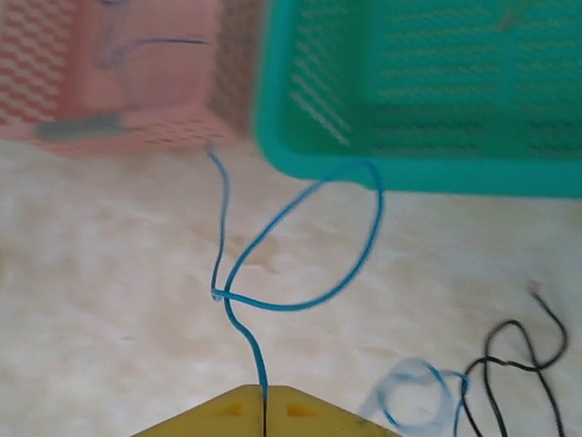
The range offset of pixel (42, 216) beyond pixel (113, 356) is six centimetres.
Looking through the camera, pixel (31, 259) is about forty-one centimetres away.
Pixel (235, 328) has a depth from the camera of thirty-four centimetres.
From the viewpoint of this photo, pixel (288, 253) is thirty-four centimetres away.
